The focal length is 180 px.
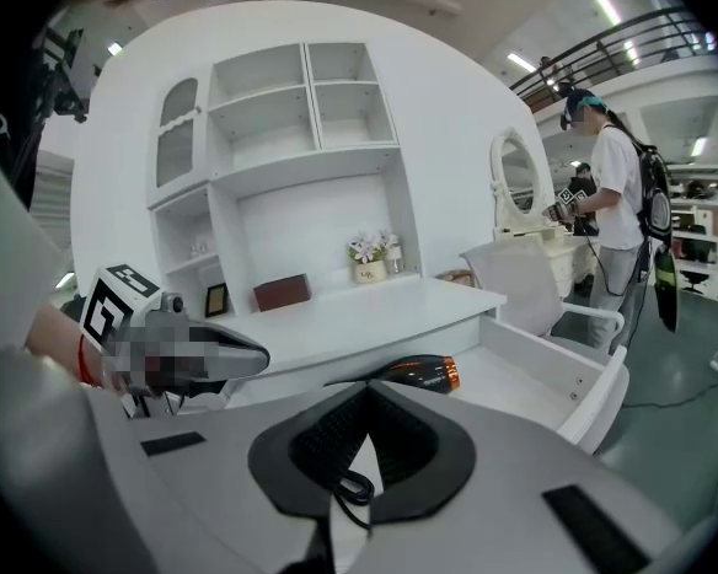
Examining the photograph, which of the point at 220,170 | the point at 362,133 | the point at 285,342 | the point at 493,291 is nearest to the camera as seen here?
the point at 285,342

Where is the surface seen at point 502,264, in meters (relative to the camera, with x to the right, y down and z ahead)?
(0.494, -0.079, 0.542)

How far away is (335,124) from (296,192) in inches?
15.85

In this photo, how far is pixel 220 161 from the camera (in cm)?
58.1

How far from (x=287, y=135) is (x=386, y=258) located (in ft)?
2.518

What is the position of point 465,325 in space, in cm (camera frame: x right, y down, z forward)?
(24.4, 8.7, 38.5)

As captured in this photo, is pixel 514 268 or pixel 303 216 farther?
pixel 303 216

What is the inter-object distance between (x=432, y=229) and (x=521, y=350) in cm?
79.6

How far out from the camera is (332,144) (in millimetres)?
776

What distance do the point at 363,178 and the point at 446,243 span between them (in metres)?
0.568

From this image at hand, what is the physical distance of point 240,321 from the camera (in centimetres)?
58.7

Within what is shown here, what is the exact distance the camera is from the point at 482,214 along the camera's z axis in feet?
3.240

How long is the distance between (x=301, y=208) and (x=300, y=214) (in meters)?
0.029

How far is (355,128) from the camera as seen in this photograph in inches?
30.48

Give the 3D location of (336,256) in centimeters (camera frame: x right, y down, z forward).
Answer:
(-10.8, -14.6, 87.3)

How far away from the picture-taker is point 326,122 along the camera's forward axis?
0.743 metres

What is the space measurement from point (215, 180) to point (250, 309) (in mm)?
498

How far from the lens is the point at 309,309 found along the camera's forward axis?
58.1cm

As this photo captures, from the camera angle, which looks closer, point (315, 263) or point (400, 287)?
point (400, 287)

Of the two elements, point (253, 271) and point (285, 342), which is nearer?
point (285, 342)

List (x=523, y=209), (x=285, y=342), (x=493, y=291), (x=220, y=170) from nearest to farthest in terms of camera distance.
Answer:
(x=285, y=342) < (x=493, y=291) < (x=220, y=170) < (x=523, y=209)

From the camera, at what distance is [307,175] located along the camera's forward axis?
712 mm

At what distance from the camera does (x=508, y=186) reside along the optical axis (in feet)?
3.247
